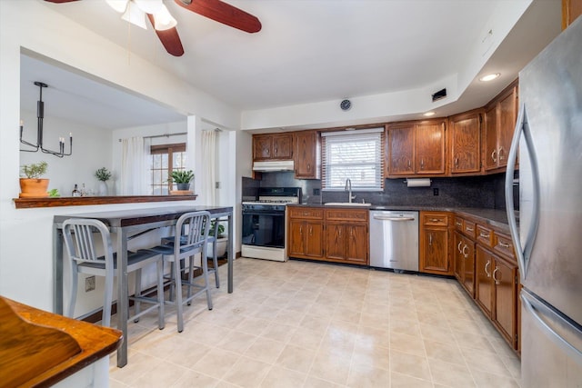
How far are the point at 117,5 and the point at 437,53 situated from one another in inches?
105

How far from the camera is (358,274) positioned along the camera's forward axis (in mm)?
3340

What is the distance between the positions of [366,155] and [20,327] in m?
4.06

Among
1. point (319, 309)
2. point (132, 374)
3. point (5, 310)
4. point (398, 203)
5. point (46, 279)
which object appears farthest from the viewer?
point (398, 203)

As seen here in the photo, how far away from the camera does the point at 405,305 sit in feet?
8.00

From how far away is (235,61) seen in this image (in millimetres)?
2594

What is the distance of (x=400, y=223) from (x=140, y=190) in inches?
199

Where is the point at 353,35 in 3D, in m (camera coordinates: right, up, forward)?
(0.54, 1.38, 2.16)

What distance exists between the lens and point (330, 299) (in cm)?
259

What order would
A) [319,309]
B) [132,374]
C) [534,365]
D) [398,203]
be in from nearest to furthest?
[534,365] < [132,374] < [319,309] < [398,203]

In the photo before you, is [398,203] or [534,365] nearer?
[534,365]

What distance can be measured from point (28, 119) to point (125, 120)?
137cm

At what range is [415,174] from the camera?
3547 mm

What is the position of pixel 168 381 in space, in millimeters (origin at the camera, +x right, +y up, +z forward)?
(-732, -1121, 1480)

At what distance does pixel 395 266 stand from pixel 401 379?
2026 mm

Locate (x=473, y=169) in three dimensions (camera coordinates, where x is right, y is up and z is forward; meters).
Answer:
(2.30, 0.31, 3.12)

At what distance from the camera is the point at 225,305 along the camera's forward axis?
2.44m

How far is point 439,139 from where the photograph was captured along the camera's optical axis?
3414 mm

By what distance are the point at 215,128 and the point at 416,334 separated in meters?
3.94

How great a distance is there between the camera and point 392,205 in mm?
3850

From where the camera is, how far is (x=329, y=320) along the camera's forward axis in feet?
7.14

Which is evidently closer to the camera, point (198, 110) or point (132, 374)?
point (132, 374)

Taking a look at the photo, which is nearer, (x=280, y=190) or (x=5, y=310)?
(x=5, y=310)
